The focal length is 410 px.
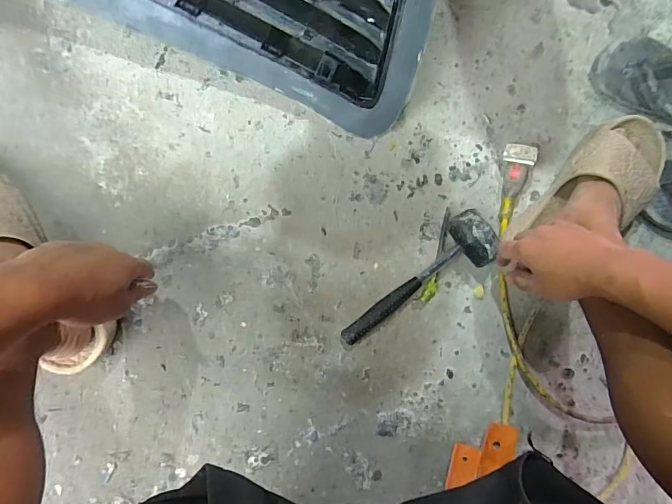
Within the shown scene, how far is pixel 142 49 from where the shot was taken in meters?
0.569

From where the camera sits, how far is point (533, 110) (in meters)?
0.585

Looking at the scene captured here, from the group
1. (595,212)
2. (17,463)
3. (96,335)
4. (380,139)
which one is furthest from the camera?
(380,139)

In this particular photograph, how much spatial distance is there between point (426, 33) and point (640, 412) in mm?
450

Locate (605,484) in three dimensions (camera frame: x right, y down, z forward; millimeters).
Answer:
(384, 331, 553)

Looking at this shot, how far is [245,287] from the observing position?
1.823 feet

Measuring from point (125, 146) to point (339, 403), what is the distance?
17.38 inches

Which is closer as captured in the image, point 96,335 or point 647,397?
point 647,397

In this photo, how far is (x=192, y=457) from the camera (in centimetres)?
53.8

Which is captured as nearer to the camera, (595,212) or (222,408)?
(595,212)

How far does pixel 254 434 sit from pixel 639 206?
23.27 inches

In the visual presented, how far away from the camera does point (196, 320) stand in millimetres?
549

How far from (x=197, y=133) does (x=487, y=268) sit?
440mm

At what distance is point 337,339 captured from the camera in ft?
1.820

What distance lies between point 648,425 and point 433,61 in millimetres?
511

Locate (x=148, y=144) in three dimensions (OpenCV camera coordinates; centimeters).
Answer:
(-24.5, -14.1, 56.1)

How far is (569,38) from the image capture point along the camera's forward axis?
594 mm

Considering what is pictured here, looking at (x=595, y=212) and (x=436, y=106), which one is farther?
(x=436, y=106)

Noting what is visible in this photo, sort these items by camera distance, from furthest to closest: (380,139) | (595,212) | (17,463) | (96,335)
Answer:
(380,139) → (96,335) → (595,212) → (17,463)

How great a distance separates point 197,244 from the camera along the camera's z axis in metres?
0.556

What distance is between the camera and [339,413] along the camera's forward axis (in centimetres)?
54.8

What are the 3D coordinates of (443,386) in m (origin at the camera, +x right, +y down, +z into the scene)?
(0.149, 0.186, 0.557)

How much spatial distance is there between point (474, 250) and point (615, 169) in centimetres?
20.4
